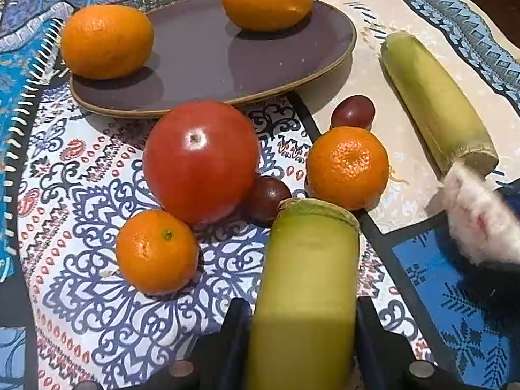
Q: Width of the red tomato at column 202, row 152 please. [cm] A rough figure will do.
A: 4 centimeters
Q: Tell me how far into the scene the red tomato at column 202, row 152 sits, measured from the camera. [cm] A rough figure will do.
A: 11 centimeters
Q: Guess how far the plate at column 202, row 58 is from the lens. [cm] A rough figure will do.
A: 19 centimeters
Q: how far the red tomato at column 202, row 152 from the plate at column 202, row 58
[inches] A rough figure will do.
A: 5 inches
